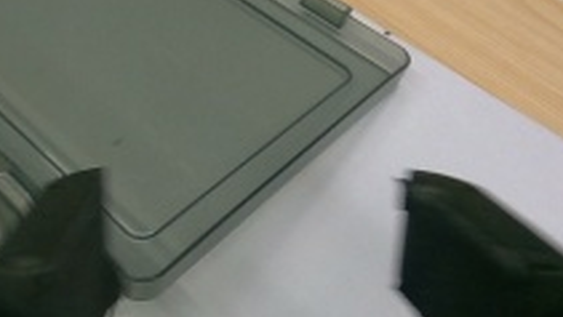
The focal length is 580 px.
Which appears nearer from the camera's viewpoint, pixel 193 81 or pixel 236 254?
pixel 236 254

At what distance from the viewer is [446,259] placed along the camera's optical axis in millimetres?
90

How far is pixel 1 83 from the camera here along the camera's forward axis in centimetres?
19.8

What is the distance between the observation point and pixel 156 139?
195 mm

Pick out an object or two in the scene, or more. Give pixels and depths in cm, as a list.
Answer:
- wooden table (508, 6): 28.4 cm

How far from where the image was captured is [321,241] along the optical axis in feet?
0.600

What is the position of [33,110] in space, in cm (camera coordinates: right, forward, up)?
(-8.7, 19.4, 1.7)

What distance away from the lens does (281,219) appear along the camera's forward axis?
7.30 inches

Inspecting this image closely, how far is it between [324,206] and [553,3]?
172mm

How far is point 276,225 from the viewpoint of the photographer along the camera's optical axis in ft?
0.604

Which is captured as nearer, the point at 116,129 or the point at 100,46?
the point at 116,129

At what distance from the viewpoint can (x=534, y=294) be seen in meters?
0.074

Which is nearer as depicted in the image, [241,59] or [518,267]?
[518,267]

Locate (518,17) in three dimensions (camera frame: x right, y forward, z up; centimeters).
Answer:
(10.6, 28.1, 6.4)

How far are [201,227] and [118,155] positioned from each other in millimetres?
39

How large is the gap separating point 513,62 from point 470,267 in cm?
20.2

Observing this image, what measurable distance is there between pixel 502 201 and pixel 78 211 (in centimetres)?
15.3

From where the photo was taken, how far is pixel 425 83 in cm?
22.4
